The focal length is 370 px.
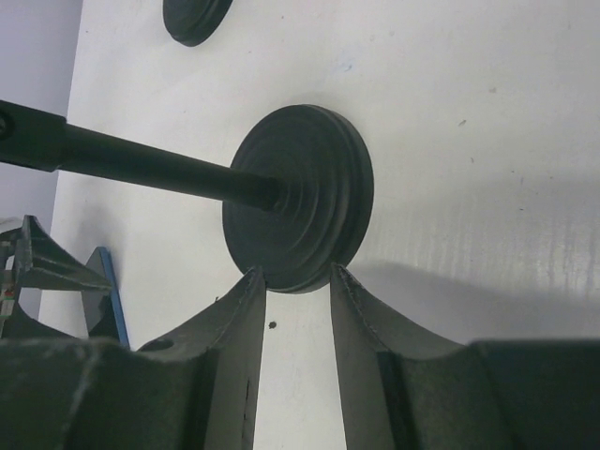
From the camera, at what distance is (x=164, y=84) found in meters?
0.37

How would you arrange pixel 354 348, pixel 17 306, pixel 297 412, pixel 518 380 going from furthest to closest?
pixel 17 306 → pixel 297 412 → pixel 354 348 → pixel 518 380

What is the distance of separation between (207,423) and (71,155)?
0.372 ft

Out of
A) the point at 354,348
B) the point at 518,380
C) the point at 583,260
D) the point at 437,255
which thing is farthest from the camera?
the point at 437,255

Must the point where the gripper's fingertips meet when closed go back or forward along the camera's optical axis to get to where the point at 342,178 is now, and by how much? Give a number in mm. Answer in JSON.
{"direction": "forward", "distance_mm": 34}

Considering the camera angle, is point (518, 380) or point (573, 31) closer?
point (518, 380)

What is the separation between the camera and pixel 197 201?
0.30 meters

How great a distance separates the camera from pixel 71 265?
1.222ft

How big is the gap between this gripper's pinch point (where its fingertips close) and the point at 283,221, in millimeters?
61

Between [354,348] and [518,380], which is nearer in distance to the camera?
[518,380]

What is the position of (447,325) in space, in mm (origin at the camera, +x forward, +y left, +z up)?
(154, -62, -40)

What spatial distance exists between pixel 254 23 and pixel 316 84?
97 mm

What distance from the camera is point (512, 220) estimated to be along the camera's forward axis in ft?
0.46

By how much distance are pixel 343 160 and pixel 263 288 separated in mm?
79

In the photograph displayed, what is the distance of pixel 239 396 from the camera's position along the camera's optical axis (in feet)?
0.30

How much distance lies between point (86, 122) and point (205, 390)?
1.991 ft

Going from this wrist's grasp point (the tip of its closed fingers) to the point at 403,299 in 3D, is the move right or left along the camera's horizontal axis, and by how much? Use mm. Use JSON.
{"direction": "right", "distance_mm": 49}

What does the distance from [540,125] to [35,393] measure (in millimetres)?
166

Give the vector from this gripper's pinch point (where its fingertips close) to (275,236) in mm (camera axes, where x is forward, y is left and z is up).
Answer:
(59, 13, 14)

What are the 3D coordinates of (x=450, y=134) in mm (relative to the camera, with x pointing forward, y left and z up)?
(162, -67, 43)

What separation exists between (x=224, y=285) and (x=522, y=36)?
22.1cm

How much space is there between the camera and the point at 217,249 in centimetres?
27.4

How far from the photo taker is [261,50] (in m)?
0.27

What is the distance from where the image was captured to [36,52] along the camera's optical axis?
0.66 m

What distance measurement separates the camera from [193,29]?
317mm

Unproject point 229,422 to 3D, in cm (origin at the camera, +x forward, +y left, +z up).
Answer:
(8.0, 1.6, -4.2)

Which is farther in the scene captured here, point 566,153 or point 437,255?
point 437,255
